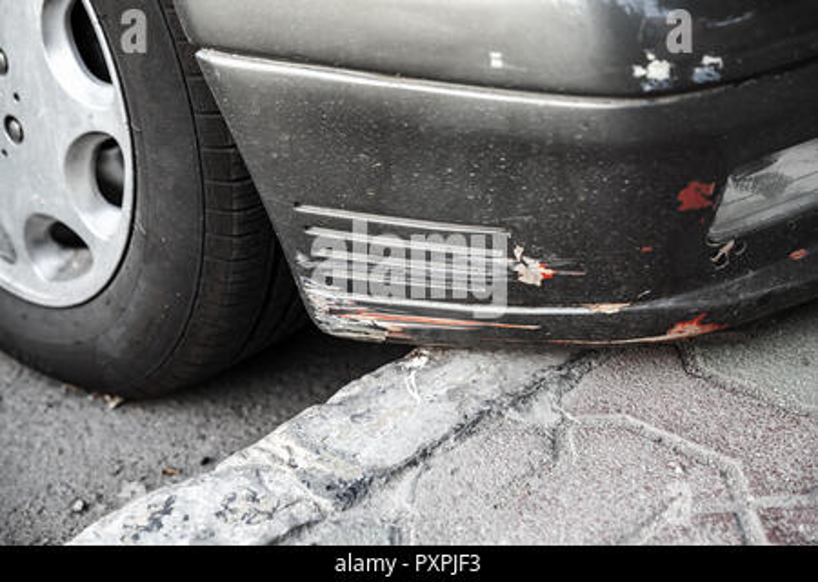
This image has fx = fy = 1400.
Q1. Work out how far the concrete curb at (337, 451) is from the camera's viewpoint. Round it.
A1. It's about 137 cm away.

